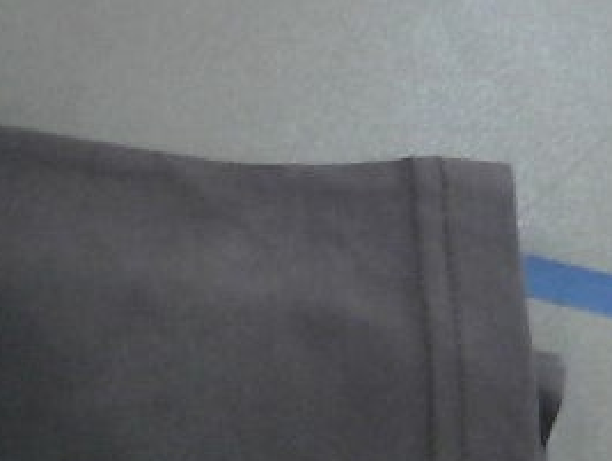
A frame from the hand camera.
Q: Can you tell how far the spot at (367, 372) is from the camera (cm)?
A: About 20.6 centimeters
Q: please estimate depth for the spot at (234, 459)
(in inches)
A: About 7.6 inches
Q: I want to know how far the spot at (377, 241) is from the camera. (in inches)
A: About 8.6 inches
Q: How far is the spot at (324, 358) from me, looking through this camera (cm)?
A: About 20.6 centimeters
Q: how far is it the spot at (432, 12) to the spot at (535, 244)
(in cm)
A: About 6.4 centimeters
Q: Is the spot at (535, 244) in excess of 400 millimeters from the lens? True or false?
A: False
